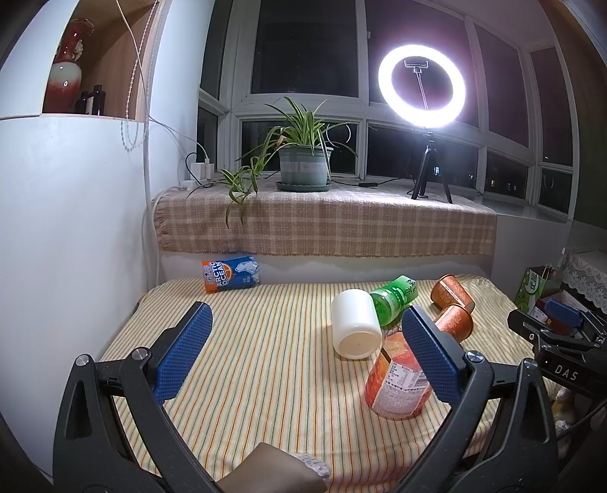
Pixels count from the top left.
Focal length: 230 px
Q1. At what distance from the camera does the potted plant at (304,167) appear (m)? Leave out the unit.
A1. 0.561

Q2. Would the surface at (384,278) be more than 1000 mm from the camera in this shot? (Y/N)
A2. N

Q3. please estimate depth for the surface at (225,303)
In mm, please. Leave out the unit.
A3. 431

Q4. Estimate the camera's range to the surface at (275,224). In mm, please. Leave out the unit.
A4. 502

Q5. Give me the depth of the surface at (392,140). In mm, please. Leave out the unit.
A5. 1168

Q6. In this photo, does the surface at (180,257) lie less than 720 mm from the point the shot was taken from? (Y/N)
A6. Y

